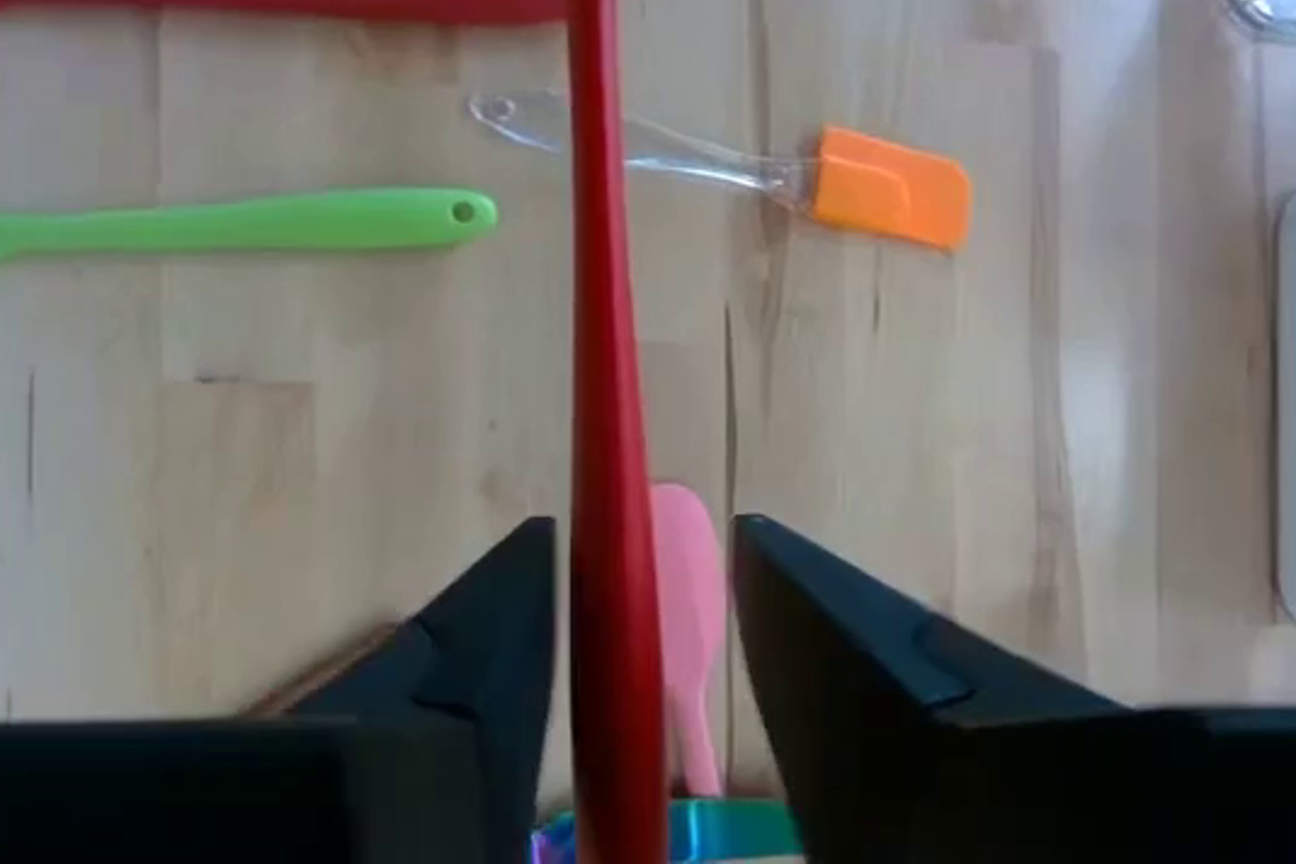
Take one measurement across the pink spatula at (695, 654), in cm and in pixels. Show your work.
Physical size ~ 10.1 cm
Opposite edges: (684, 487), (705, 794)
Apparent size = sqrt((705 - 684)**2 + (794 - 487)**2) = 308 px
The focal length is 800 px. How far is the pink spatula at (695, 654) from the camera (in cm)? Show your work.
Distance = focal length * physical size / apparent size = 800 * 10.1 / 308 = 26.2 cm
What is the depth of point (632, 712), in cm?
8.8
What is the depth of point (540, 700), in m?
0.086
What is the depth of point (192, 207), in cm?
23.0
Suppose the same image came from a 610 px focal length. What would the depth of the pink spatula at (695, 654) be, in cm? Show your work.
Distance = focal length * physical size / apparent size = 610 * 10.1 / 308 = 20.0 cm
